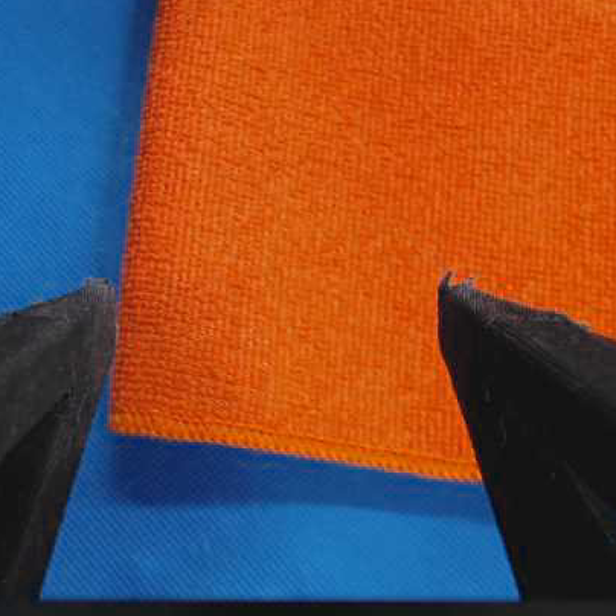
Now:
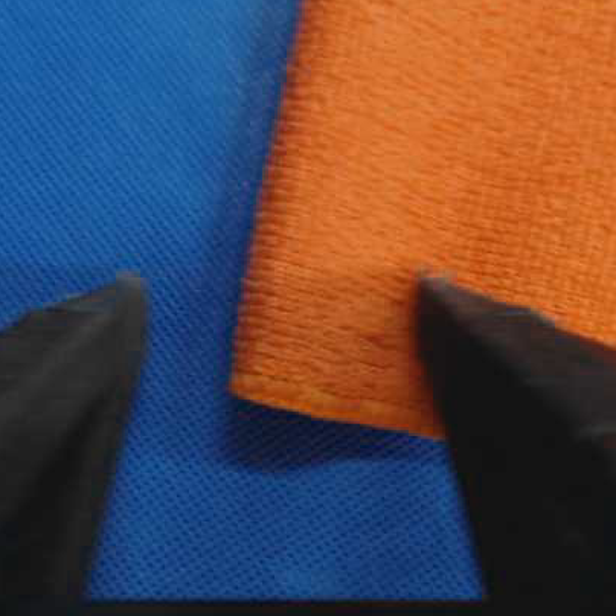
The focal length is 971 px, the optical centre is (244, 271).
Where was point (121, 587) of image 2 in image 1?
hidden
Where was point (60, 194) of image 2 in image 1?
out of view
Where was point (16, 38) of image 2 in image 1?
out of view
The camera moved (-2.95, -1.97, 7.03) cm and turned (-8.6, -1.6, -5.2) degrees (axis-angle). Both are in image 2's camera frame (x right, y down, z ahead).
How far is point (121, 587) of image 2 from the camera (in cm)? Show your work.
Same point in image 1: hidden, so can't triangulate
Depth ≈ 15.5 cm
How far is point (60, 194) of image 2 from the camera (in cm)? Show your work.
Same point in image 1: out of view, so can't triangulate
Depth ≈ 16.0 cm
